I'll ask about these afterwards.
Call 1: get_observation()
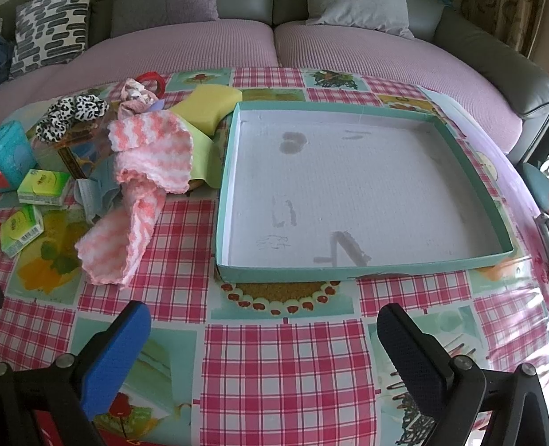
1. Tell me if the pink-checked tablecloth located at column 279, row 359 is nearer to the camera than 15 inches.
Yes.
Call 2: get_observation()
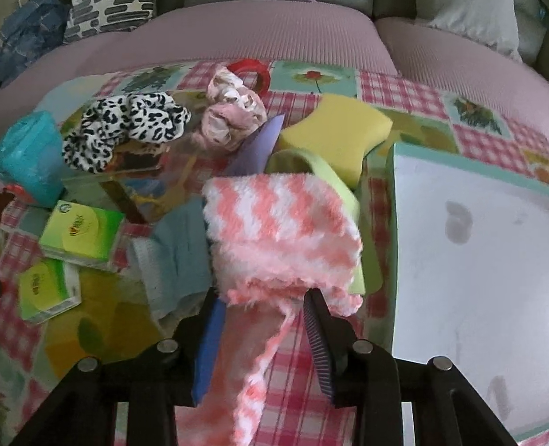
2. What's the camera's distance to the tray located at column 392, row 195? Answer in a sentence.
Looking through the camera, the tray located at column 392, row 195 is about 7.4 inches away.
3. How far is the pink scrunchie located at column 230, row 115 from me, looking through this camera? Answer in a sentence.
The pink scrunchie located at column 230, row 115 sits 8.8 inches from the camera.
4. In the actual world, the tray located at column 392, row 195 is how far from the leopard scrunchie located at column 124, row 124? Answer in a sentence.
A straight line from the tray located at column 392, row 195 to the leopard scrunchie located at column 124, row 124 would be 7.4 inches long.
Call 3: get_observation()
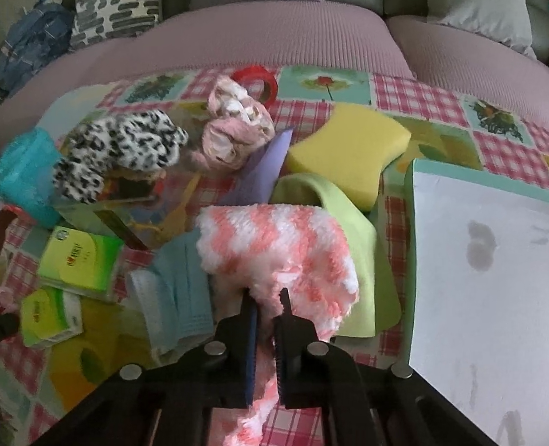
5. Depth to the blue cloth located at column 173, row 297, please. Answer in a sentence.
The camera is separated from the blue cloth located at column 173, row 297 by 6.0 inches.
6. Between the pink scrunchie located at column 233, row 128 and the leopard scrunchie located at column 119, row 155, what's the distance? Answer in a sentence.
A string stretched from the pink scrunchie located at column 233, row 128 to the leopard scrunchie located at column 119, row 155 would measure 4.0 inches.
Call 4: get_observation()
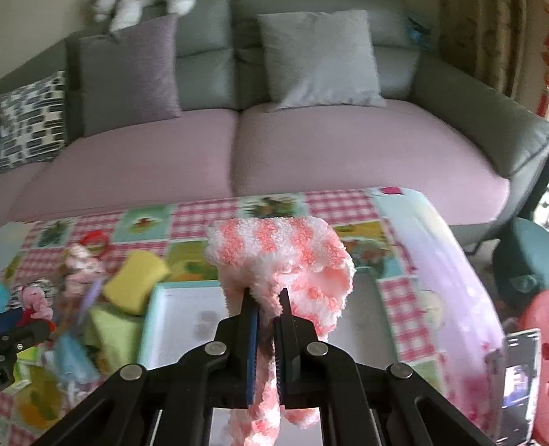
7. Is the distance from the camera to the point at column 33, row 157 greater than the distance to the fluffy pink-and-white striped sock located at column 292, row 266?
Yes.
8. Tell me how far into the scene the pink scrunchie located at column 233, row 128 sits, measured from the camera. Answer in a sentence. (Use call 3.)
The camera's distance to the pink scrunchie located at column 233, row 128 comes out to 8.2 inches.
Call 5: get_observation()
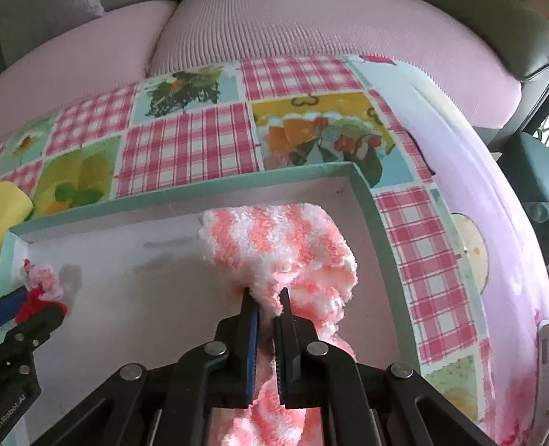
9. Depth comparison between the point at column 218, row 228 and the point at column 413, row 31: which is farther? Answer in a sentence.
Of the point at column 218, row 228 and the point at column 413, row 31, the one with the larger depth is the point at column 413, row 31.
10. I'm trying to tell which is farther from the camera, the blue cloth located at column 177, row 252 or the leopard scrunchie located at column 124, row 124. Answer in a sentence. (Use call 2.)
Of the pair the blue cloth located at column 177, row 252 and the leopard scrunchie located at column 124, row 124, the one farther out is the blue cloth.
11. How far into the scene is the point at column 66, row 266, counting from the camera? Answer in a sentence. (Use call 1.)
The point at column 66, row 266 has a depth from the camera of 8.4 inches.
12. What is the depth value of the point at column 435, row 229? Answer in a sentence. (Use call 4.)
The z-distance from the camera to the point at column 435, row 229 is 16.9 inches.
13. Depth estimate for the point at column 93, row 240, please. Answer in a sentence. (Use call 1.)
The camera is separated from the point at column 93, row 240 by 7.9 inches.
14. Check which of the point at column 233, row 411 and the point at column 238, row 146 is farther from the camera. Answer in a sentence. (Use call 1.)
Ranking the point at column 233, row 411 and the point at column 238, row 146 by depth, the farther comes out as the point at column 238, row 146.
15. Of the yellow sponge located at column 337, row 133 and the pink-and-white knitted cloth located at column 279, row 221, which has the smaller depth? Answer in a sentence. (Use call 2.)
Comparing the yellow sponge located at column 337, row 133 with the pink-and-white knitted cloth located at column 279, row 221, the nearer to the camera is the pink-and-white knitted cloth.
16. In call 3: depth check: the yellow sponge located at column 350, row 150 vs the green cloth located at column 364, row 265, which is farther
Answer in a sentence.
Comparing the green cloth located at column 364, row 265 and the yellow sponge located at column 350, row 150, the more distant object is the yellow sponge.
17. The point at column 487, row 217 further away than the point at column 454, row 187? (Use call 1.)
No.
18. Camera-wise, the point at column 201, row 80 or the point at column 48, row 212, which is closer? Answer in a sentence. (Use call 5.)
Comparing the point at column 201, row 80 with the point at column 48, row 212, the nearer to the camera is the point at column 48, row 212.
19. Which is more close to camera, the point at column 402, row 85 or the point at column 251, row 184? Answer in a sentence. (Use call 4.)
Between the point at column 251, row 184 and the point at column 402, row 85, the nearer to the camera turns out to be the point at column 251, row 184.
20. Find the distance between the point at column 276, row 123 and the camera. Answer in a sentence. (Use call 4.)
In camera coordinates, the point at column 276, row 123 has a depth of 29.6 inches.
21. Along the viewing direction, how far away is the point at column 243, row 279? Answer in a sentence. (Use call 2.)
The point at column 243, row 279 has a depth from the camera of 4.6 inches.
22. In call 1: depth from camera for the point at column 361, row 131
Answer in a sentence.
The point at column 361, row 131 has a depth from the camera of 13.3 inches.
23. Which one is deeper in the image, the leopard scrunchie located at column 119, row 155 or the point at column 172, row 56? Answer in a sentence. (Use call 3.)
Of the point at column 172, row 56 and the leopard scrunchie located at column 119, row 155, the more remote from the camera is the point at column 172, row 56.
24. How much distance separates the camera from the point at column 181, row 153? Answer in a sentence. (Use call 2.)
The depth of the point at column 181, row 153 is 9.6 inches.
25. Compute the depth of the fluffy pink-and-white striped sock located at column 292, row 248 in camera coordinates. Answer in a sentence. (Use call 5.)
From where the picture was taken, the fluffy pink-and-white striped sock located at column 292, row 248 is about 4.6 inches away.
